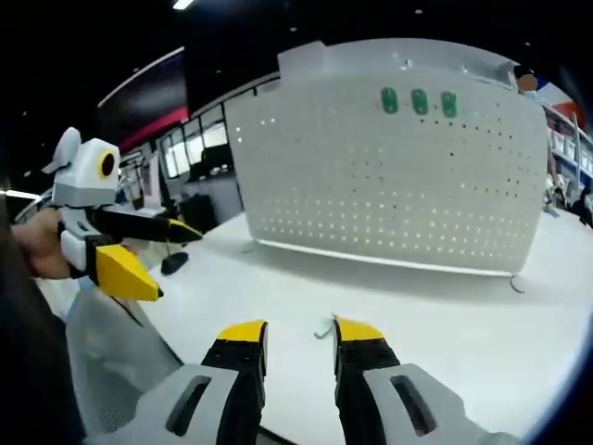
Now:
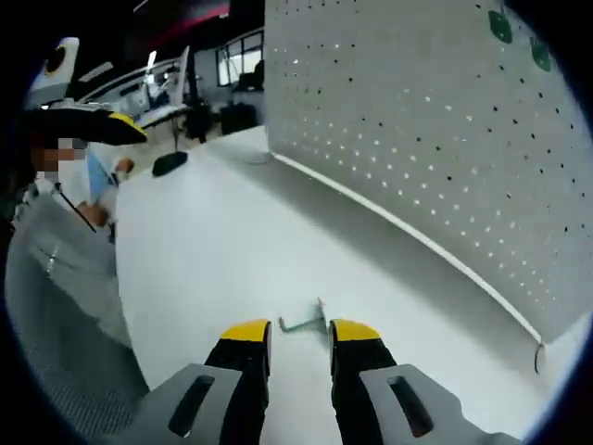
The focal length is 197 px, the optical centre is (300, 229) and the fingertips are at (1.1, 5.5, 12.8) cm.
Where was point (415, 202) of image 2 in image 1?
[389, 244]
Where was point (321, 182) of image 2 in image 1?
[305, 249]
